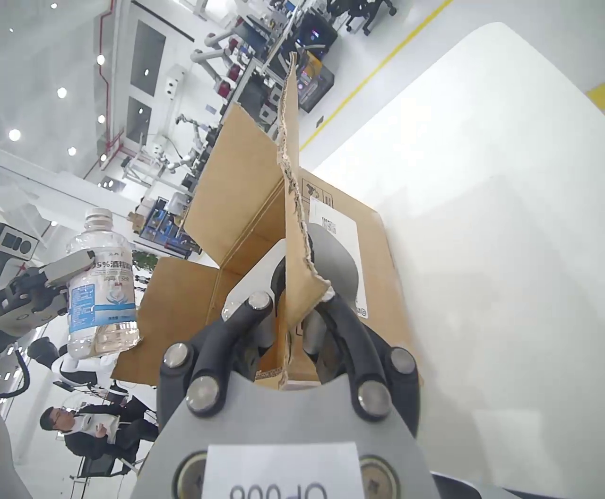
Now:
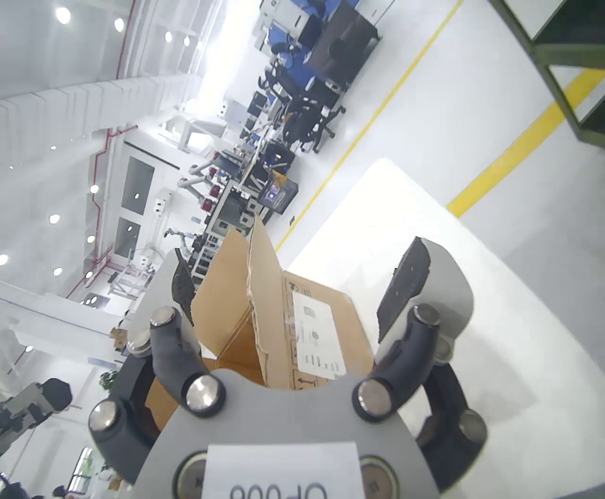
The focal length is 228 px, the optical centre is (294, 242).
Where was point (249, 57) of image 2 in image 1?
out of view
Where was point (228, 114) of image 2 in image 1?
out of view
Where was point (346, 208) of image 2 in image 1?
[416, 93]
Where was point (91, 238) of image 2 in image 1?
[102, 118]
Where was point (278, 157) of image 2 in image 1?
[315, 35]
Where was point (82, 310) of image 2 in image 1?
[100, 192]
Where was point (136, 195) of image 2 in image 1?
[146, 72]
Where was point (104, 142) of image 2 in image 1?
[109, 1]
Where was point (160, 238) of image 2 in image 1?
[172, 125]
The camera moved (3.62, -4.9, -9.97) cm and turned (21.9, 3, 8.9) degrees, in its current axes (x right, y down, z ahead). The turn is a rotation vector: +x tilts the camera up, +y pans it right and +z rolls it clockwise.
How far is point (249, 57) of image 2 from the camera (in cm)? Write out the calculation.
Same point in image 1: out of view, so can't triangulate
Estimated depth: about 454.4 cm
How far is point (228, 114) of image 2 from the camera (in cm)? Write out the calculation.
Same point in image 1: out of view, so can't triangulate
Estimated depth: about 487.2 cm
